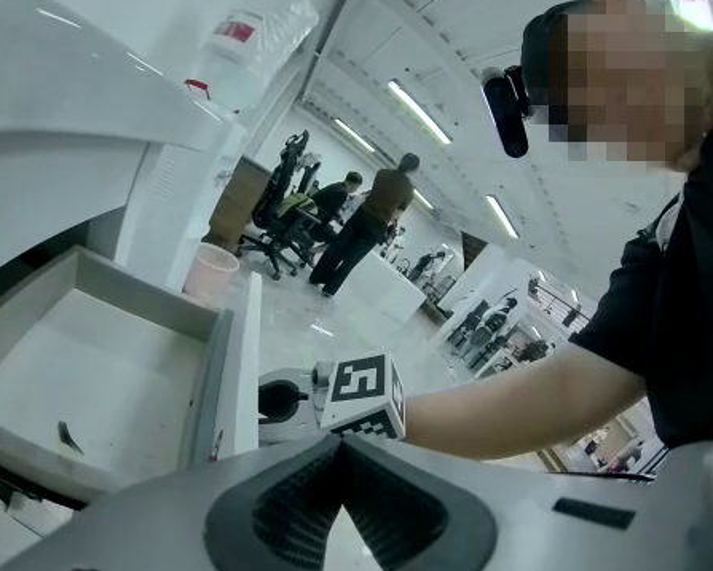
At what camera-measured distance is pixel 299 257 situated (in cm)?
301.7

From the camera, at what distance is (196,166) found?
62.8 cm

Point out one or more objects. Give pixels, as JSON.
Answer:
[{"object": "open drawer", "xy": [69, 374]}]

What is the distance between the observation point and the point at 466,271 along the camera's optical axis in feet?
19.365

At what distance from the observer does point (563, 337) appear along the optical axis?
14.845ft

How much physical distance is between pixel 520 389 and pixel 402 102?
470.3 cm

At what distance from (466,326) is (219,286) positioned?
5.113 meters

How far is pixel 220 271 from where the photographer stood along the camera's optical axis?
3.745ft

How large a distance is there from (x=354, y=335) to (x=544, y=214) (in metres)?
3.611

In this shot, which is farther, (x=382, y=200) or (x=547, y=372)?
(x=382, y=200)

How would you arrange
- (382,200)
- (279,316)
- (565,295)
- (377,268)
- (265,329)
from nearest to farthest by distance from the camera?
(265,329)
(279,316)
(382,200)
(377,268)
(565,295)

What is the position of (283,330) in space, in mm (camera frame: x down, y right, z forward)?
(308, -505, 1598)

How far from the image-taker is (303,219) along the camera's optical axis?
2.077m

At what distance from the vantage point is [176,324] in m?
0.286

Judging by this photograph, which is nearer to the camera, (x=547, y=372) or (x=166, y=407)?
(x=166, y=407)

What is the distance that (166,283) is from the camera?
2.398 ft

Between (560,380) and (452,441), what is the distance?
0.142m

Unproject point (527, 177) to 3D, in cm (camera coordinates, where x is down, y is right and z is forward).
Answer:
(-156.8, 239.0, 298.4)
